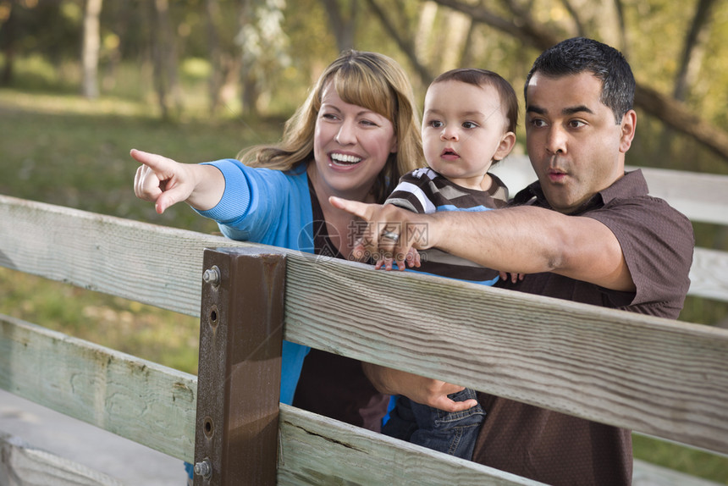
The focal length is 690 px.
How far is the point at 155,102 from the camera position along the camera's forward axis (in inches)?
1086

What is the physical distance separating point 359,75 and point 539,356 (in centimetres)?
131

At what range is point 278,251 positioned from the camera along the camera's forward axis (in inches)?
64.1

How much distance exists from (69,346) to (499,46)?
27.9 feet

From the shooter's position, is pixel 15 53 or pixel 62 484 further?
pixel 15 53

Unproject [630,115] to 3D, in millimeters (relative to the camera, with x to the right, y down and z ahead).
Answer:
(766, -367, 1984)

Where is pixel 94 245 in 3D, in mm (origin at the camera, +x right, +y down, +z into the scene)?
(-789, 6, 2018)

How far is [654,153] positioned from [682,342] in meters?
6.18

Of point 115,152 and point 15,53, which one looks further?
point 15,53

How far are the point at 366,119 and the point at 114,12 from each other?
121 feet

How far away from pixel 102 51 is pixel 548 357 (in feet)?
136

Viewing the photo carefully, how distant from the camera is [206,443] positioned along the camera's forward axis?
64.6 inches

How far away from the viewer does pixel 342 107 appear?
233 cm

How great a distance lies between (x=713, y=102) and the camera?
9.74 meters

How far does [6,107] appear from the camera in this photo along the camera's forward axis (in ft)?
64.6

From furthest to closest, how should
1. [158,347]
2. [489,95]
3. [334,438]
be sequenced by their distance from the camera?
[158,347] → [489,95] → [334,438]

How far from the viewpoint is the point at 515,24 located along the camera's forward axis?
19.6 ft

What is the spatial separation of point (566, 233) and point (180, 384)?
1.07 m

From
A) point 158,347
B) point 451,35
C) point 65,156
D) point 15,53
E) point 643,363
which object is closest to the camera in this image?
point 643,363

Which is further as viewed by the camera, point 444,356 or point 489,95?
point 489,95

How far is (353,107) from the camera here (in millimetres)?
2332

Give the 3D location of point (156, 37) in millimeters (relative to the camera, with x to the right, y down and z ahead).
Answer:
(-6525, -6445, 21641)

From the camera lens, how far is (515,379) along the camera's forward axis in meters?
1.35
